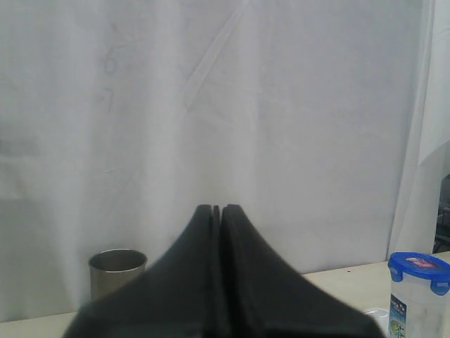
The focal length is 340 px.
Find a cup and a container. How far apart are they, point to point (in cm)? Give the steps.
Cup: pixel (111, 263), depth: about 58.1 cm
Container: pixel (419, 274), depth: about 49.1 cm
Gap in the image plane: about 46.2 cm
Depth gap = 58.1 - 49.1 = 9.0 cm
Straight-line distance = sqrt(gap in the image plane^2 + depth gap^2) = sqrt(46.2^2 + 9.0^2) = 47.1 cm
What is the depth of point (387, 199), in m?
0.945
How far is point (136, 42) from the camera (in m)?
0.647
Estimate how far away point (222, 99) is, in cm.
72.5
